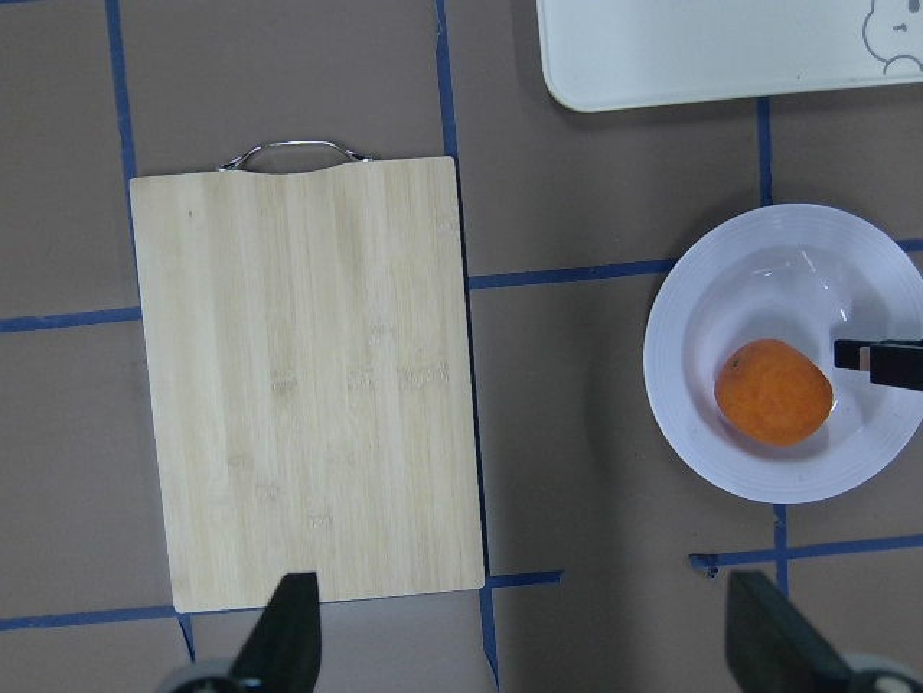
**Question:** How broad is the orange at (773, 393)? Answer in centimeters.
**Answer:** Somewhere near 7.7 centimeters.

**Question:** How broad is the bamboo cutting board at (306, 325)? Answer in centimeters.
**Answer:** That'd be about 24.3 centimeters.

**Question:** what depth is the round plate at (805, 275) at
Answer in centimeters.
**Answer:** The round plate at (805, 275) sits about 50.9 centimeters away.

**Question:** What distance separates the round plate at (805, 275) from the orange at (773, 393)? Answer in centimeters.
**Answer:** Best guess: 10.7 centimeters.

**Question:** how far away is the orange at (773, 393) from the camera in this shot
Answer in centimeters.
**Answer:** About 46.6 centimeters from the camera.

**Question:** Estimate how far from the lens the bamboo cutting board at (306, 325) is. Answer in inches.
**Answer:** Roughly 20.0 inches from the viewpoint.

